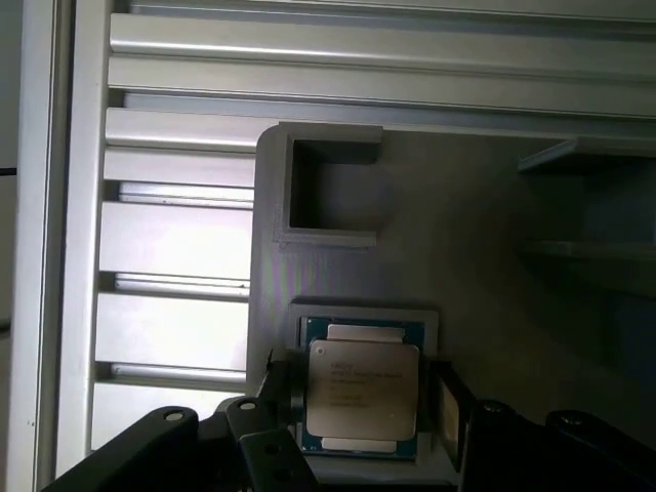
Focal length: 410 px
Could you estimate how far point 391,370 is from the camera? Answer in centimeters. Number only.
15.5

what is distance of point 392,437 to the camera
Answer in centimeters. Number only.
15.6

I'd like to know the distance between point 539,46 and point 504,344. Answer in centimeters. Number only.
12.6

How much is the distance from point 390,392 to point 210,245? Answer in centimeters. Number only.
9.5

